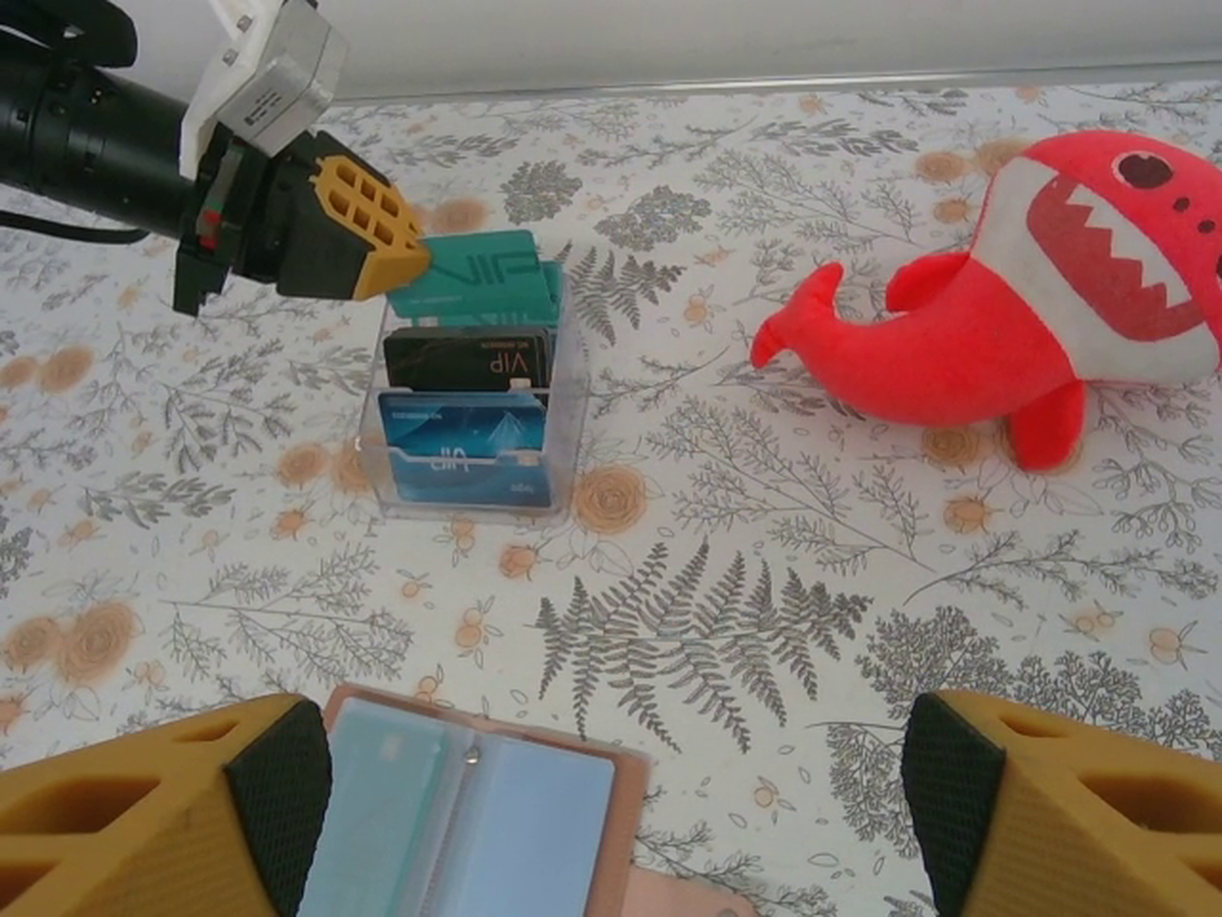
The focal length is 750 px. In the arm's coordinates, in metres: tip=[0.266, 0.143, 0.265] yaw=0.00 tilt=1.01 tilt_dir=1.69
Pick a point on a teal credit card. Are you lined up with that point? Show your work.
Teal credit card: at (485, 277)
Going straight down, the gripper lands at: (734, 853)
Error right in the picture ≈ -0.097 m
Error up in the picture ≈ 0.255 m
Picture right, in the arm's axes = (cos(yaw), sin(yaw)) = (cos(0.00), sin(0.00)) = (1.000, 0.000)
Picture up, in the arm's axes = (-sin(yaw), cos(yaw)) = (0.000, 1.000)
Move = error right · picture right + error up · picture up = -0.097 · (1.000, 0.000) + 0.255 · (0.000, 1.000) = (-0.097, 0.255) m
Goal = tip + move = (0.266, 0.143) + (-0.097, 0.255) = (0.169, 0.398) m
Length of the move = √((-0.097)² + 0.255²) = 0.273 m
Lined up (within 0.02 m)? 0.273 ≥ 0.02, so no
